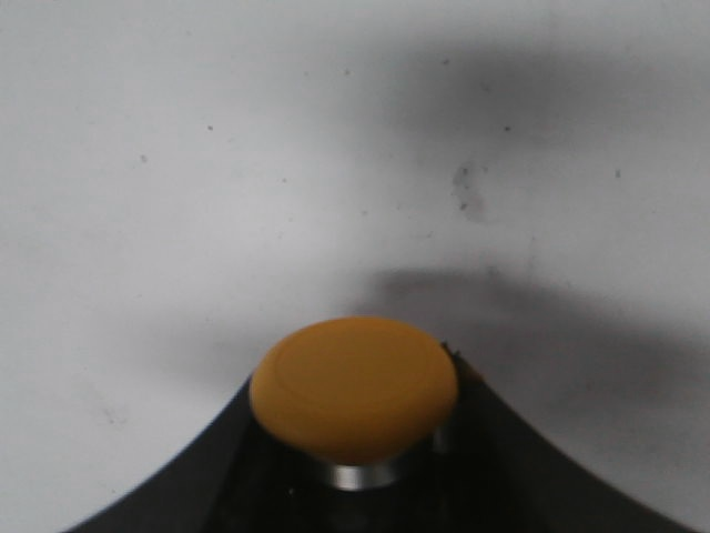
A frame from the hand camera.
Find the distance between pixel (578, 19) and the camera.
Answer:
about 13.5 cm
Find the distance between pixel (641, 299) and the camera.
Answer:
about 14.8 cm
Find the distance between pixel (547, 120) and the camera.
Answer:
about 14.1 cm
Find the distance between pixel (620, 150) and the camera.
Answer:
about 14.0 cm
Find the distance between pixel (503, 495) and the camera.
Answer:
about 6.9 cm
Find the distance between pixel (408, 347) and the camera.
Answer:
about 9.9 cm
